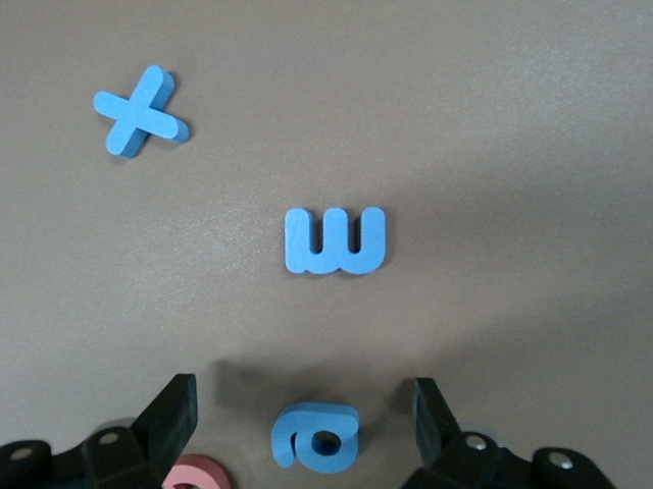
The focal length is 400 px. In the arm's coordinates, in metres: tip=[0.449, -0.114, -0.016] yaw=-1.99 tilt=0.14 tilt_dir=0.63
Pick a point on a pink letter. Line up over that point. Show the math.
Pink letter: at (199, 475)
Where the gripper would land: (304, 398)
Error right in the picture ≈ -0.040 m
Error up in the picture ≈ -0.028 m
Picture right, in the arm's axes = (cos(yaw), sin(yaw)) = (cos(-1.99), sin(-1.99)) = (-0.407, -0.913)
Picture up, in the arm's axes = (-sin(yaw), cos(yaw)) = (0.913, -0.407)
Move = error right × picture right + error up × picture up = -0.040 × (-0.407, -0.913) + (-0.028) × (0.913, -0.407) = (-0.009, 0.048) m
Target = tip + move = (0.449, -0.114) + (-0.009, 0.048) = (0.440, -0.066) m
Distance to move = √((-0.009)² + 0.048²) = 0.049 m
Lined up already (within 0.02 m)? 0.049 ≥ 0.02, so no
